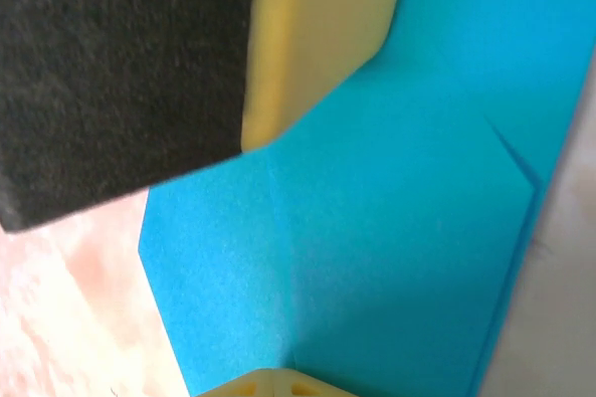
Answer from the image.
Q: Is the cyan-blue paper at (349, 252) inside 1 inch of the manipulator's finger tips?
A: No.
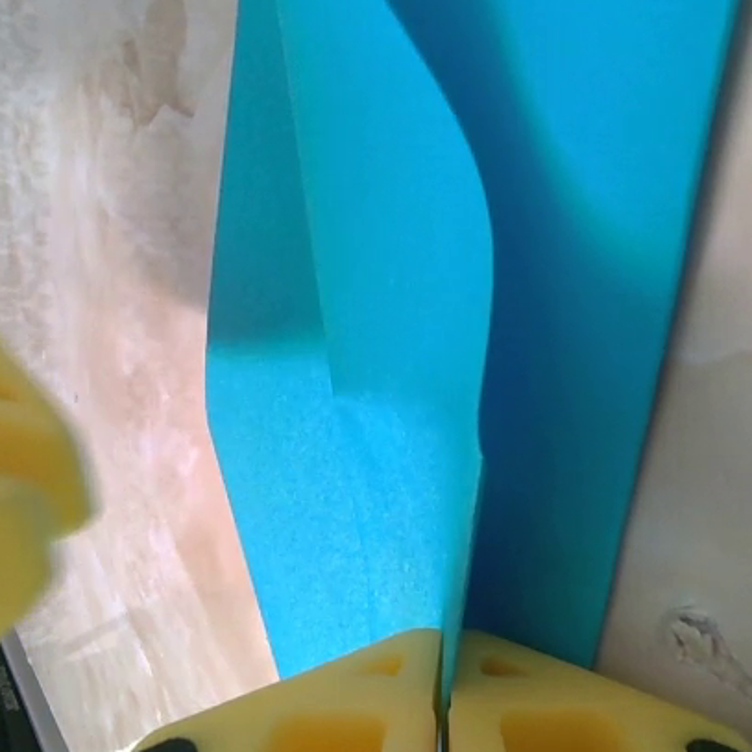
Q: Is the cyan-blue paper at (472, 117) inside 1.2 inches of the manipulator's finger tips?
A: No.
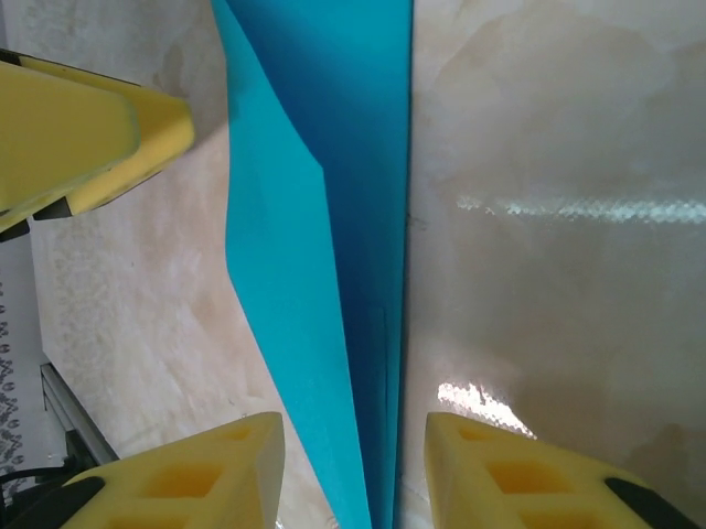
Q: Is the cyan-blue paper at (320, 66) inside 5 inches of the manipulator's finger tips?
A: Yes.
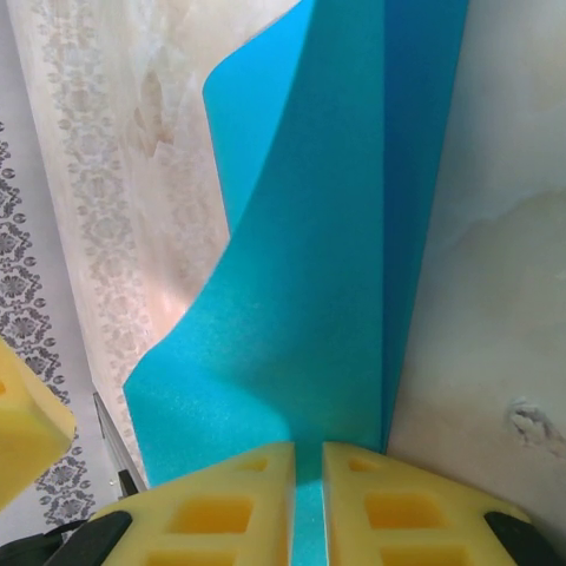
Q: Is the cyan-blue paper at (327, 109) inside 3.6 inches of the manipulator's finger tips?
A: Yes.
